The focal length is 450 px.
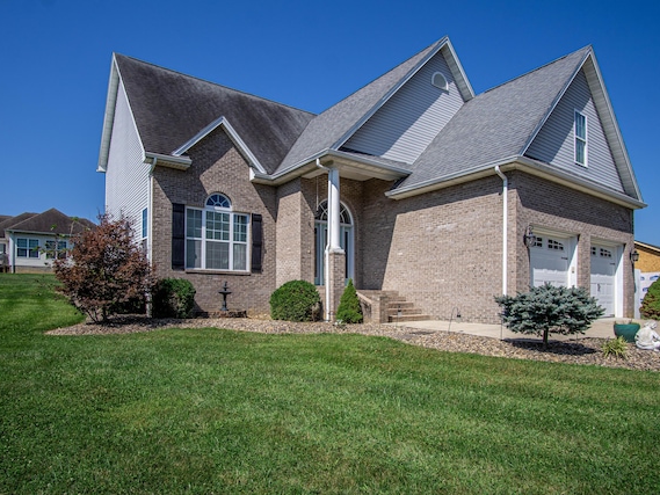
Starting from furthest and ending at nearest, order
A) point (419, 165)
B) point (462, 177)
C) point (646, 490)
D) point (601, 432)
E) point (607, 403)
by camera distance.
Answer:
point (419, 165), point (462, 177), point (607, 403), point (601, 432), point (646, 490)

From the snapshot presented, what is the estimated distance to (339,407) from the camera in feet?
14.5

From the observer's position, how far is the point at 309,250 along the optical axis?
1375 cm

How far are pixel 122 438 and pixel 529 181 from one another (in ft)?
36.1

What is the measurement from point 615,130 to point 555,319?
10873mm

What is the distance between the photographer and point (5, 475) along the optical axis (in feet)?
9.49

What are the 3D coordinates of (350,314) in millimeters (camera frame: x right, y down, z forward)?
(534, 1741, 11790)

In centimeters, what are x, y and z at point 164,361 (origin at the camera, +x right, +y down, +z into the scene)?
(-237, 162, 644)

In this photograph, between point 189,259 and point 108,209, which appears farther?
point 108,209

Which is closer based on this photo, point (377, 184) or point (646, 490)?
point (646, 490)

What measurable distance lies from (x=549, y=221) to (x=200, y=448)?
449 inches

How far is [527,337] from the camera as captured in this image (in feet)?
32.0

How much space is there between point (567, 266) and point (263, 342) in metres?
9.56

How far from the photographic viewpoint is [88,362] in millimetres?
6228

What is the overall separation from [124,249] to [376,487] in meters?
9.23

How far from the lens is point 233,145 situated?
14.0m

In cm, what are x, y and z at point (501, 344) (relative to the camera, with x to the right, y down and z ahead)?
(313, 178, 839)

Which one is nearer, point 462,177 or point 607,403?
point 607,403

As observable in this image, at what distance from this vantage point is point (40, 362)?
242 inches

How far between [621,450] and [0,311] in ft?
46.5

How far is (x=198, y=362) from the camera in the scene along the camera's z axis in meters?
6.38

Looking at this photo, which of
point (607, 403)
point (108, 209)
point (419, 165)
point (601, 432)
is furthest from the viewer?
point (108, 209)

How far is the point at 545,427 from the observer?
13.3 feet
